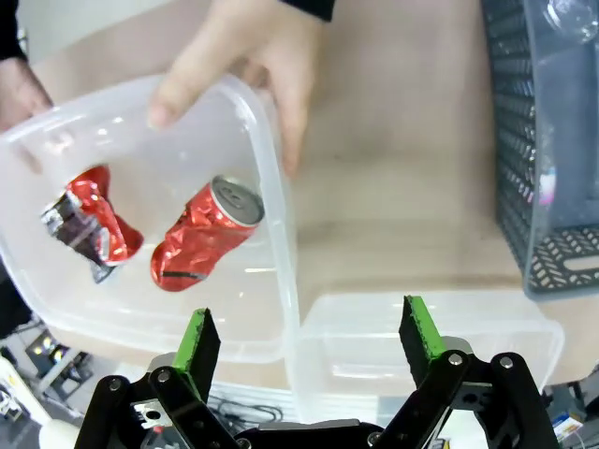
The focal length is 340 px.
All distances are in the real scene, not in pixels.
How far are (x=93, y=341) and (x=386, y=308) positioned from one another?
612mm

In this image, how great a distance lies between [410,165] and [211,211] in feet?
0.704

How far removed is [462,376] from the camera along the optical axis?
87mm

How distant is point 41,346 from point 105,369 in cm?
58.7

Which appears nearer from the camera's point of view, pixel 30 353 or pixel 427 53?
pixel 427 53

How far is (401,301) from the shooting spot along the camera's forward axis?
412 millimetres

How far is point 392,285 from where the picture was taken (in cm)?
41.1

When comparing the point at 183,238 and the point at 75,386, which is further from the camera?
the point at 75,386

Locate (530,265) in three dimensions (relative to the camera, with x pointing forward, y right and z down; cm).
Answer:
(23.5, 19.0, 2.8)

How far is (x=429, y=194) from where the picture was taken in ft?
1.155

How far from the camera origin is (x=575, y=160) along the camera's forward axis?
289mm

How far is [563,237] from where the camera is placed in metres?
0.312

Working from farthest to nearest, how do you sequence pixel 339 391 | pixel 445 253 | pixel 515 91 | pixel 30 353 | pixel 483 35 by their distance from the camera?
1. pixel 30 353
2. pixel 339 391
3. pixel 445 253
4. pixel 483 35
5. pixel 515 91

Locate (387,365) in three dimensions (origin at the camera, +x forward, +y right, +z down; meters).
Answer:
(0.472, 0.130, 0.200)

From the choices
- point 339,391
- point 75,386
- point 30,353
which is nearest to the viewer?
point 339,391

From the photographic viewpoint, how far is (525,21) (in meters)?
0.163

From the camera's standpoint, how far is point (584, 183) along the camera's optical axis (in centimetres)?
29.7

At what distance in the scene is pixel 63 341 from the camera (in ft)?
2.182

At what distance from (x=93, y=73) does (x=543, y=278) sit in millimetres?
574

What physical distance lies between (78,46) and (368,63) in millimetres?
386

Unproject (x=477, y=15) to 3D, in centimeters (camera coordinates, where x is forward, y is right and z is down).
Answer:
(25.8, 17.8, -21.7)

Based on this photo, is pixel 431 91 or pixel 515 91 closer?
pixel 515 91

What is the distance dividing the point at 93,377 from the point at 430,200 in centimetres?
305.9
